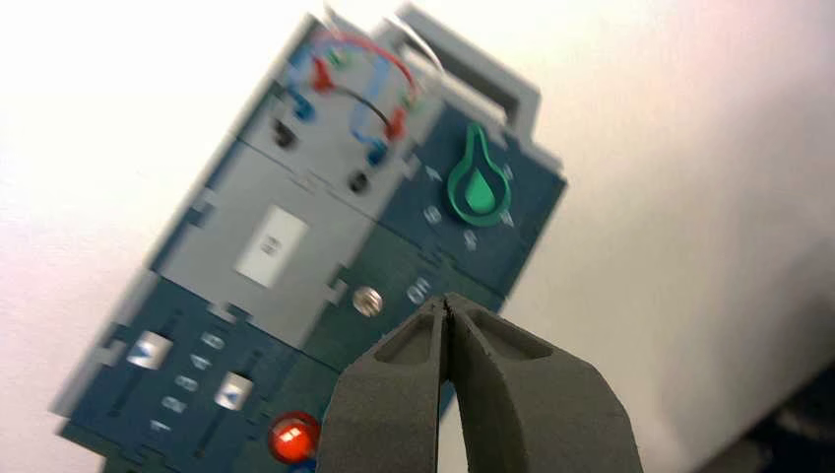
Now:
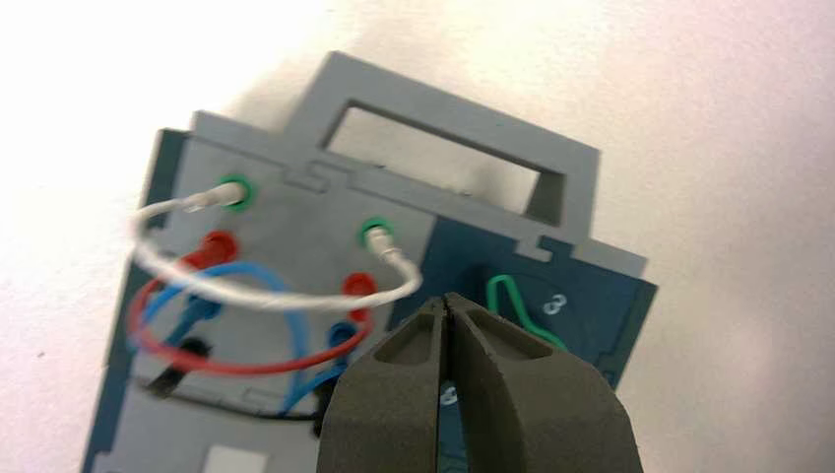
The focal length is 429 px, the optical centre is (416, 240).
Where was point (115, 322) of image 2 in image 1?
[249, 111]
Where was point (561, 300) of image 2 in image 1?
[508, 169]
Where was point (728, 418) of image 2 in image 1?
[626, 366]
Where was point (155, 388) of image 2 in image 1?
[276, 130]
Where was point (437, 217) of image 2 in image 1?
[446, 104]
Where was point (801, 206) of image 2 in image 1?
[679, 213]
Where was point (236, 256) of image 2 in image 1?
[331, 92]
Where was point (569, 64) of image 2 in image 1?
[535, 83]
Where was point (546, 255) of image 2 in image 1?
[505, 145]
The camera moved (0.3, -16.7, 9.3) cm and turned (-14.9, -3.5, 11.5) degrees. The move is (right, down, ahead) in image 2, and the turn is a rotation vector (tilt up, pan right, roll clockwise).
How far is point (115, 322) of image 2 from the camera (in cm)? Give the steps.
Match in image 1: (249, 111)
Lens distortion: small
With the camera's turn undone = (249, 111) rotated by (14.9, 3.5, -11.5) degrees = (226, 21)
Shift in y = 21 − 322 = -301 px
Pixels from centre = 21 − 240 = -219 px
Depth = (focal length × move down − pixels from centre × move ahead) / shift = (429 × (-16.7) − (-219) × 9.3) / (-301) = (-7164.3 − (-2036.7)) / (-301) = -5127.6 / (-301) = 17.0 cm
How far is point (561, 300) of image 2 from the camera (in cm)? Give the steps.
Match in image 1: (508, 169)
Lens distortion: small
With the camera's turn undone = (508, 169) rotated by (14.9, 3.5, -11.5) degrees = (516, 23)
Shift in y = 23 − 300 = -277 px
Pixels from centre = 23 − 240 = -217 px
Depth = (focal length × move down − pixels from centre × move ahead) / shift = (429 × (-16.7) − (-217) × 9.3) / (-277) = (-7164.3 − (-2018.1)) / (-277) = -5146.2 / (-277) = 18.6 cm
